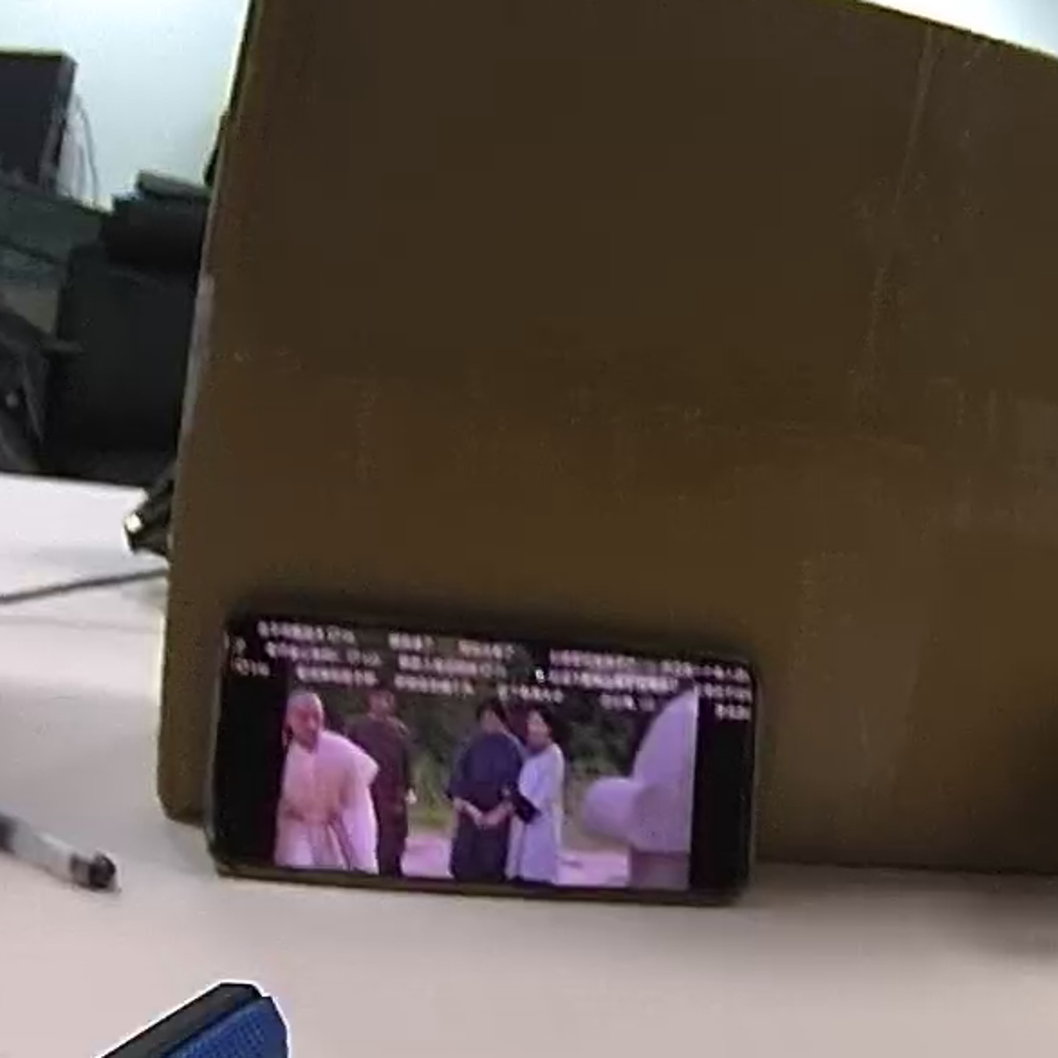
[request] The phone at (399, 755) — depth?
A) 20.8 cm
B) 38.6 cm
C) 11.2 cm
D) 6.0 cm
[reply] B
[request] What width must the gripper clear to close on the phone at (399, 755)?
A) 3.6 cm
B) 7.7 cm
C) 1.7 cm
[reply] B
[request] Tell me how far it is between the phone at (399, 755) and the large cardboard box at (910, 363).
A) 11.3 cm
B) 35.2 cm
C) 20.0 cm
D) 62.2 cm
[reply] C
